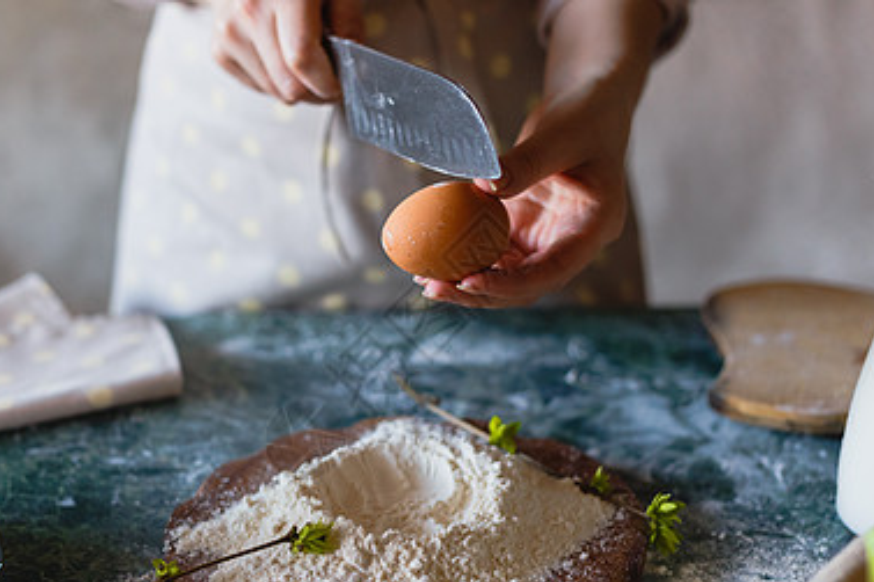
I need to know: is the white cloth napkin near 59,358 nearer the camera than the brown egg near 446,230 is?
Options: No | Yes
No
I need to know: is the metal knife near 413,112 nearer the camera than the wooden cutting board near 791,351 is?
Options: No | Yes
Yes
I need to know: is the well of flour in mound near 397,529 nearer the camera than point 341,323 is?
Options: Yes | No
Yes
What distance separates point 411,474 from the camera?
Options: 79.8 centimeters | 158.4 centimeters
79.8 centimeters
